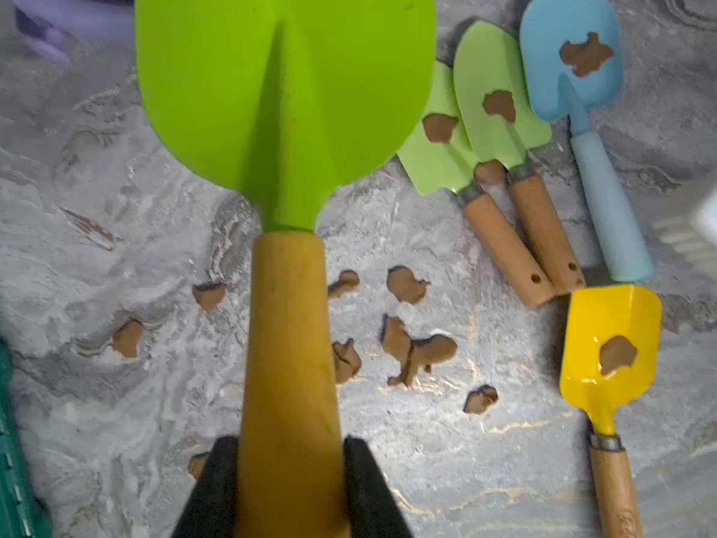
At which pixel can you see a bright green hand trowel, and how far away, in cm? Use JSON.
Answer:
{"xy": [279, 53], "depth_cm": 9.0}

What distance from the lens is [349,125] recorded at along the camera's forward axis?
0.314ft

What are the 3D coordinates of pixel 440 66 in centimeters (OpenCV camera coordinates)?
(5.9, -14.4, 30.6)

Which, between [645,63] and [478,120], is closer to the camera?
[478,120]

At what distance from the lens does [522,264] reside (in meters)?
0.30

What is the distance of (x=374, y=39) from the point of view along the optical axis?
9.1 cm

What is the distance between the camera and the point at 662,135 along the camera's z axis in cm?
33.7

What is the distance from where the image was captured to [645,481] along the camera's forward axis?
1.157 ft

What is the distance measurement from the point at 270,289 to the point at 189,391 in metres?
0.27

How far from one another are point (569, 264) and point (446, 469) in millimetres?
170

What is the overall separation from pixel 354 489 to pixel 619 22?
0.39 meters

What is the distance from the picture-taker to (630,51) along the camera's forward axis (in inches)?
12.98

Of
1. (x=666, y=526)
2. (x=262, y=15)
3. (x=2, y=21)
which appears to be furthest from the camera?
(x=666, y=526)

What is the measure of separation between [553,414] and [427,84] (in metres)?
0.31

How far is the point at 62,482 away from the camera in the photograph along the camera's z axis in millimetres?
302

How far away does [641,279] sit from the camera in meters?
0.34

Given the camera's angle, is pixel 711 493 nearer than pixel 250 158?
No

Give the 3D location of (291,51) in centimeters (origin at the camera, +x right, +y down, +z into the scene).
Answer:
(-1.6, -4.8, 9.0)
